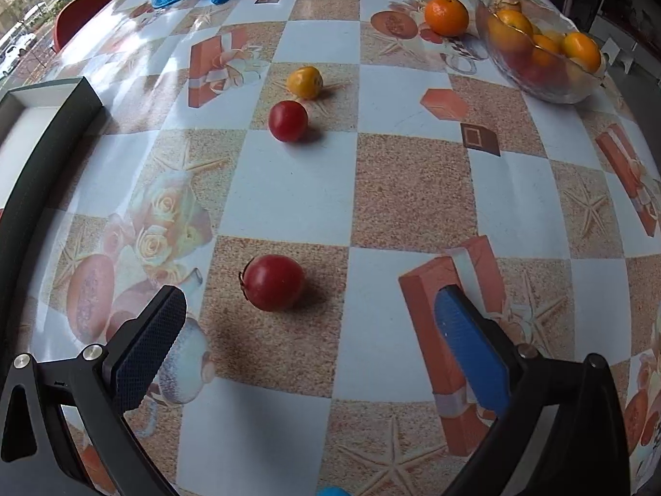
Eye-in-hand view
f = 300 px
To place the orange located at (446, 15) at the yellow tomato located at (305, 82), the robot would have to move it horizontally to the left in the image.
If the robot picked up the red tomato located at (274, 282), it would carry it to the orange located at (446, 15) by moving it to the right in the frame.
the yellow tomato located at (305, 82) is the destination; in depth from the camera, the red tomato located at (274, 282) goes farther
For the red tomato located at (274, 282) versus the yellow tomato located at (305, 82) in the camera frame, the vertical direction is down.
